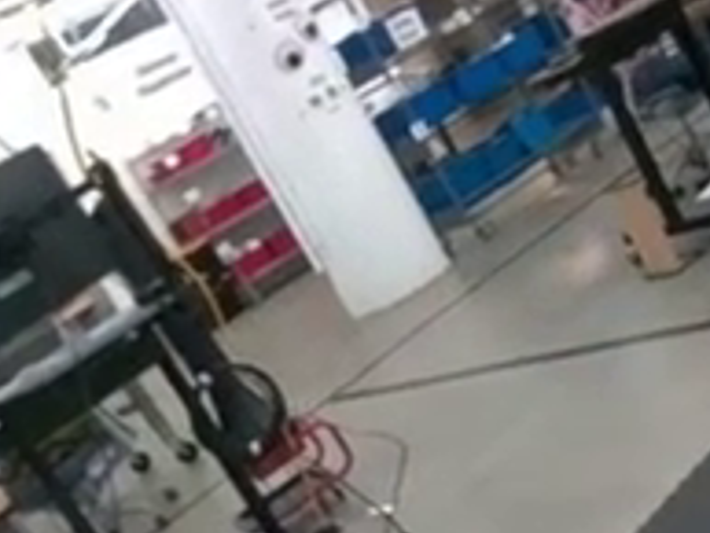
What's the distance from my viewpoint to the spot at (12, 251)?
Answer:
The camera is 326 cm from the spot at (12, 251).
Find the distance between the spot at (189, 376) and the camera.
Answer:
The camera is 347 cm from the spot at (189, 376).
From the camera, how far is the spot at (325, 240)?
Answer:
Roughly 540 cm from the viewpoint.
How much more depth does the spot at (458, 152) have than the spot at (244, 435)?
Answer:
Close to 205 cm.
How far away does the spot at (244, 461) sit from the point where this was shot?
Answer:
I'd estimate 347 cm.
